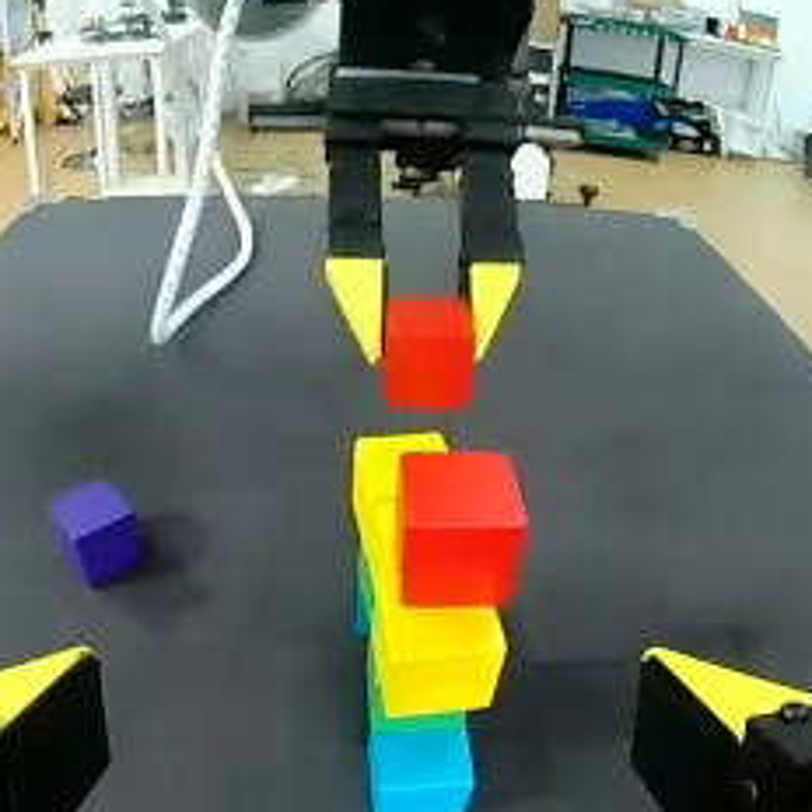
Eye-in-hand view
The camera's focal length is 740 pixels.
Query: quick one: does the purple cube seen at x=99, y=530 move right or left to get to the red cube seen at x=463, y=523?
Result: Right
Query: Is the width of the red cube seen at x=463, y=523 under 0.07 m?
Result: Yes
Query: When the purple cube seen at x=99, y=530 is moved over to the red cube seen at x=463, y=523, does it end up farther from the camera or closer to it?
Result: Closer
